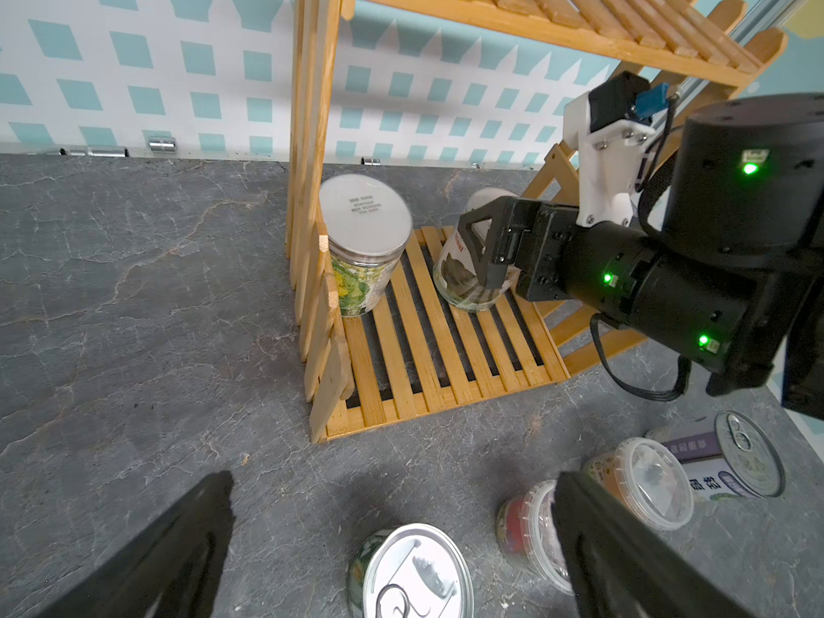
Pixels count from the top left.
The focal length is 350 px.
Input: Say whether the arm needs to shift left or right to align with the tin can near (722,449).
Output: Right
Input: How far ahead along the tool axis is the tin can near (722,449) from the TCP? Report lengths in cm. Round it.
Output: 17cm
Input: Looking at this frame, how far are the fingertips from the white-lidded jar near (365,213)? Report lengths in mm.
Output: 225mm
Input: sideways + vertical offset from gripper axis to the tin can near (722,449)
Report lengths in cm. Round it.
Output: 31cm right; 18cm down
